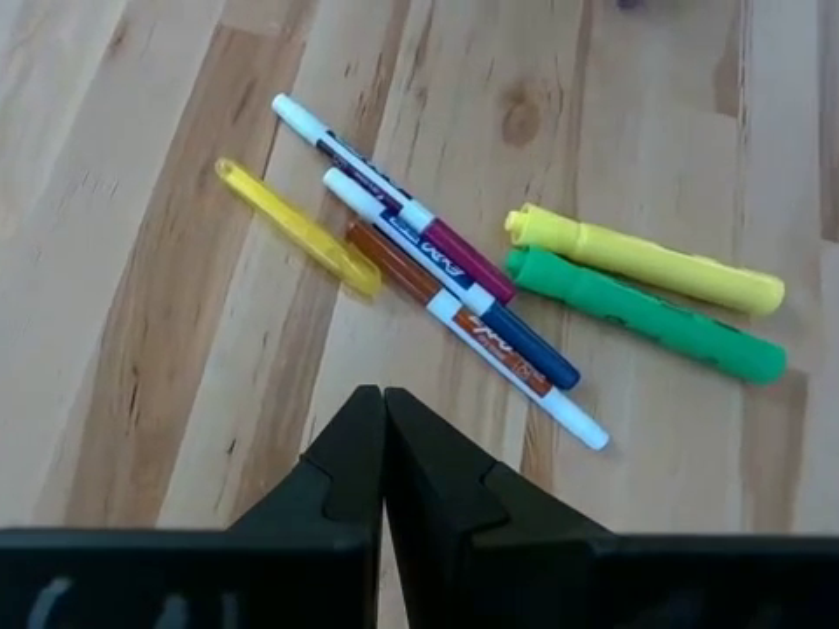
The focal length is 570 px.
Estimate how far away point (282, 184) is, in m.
0.251
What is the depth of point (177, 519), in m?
0.209
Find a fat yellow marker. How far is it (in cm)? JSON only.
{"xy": [696, 276], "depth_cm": 24.2}
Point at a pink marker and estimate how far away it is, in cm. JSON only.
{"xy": [436, 233], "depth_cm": 24.2}
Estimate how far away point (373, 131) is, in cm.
26.3
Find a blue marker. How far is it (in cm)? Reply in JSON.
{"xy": [499, 317], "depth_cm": 23.4}
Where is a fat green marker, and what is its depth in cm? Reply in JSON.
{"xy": [689, 332], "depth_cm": 23.6}
